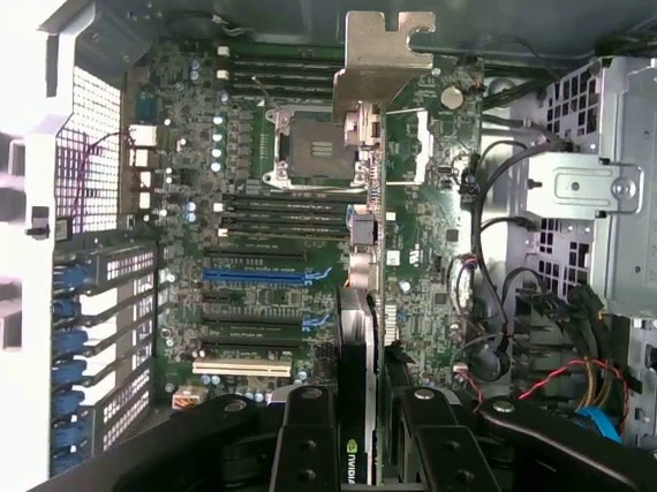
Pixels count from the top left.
### What's the actual width across the plain silver metal bracket seen at <572, 186> in centimeters?
4.8

### Find the depth of the motherboard seen at <259, 187>. Measure in centimeters.
40.5

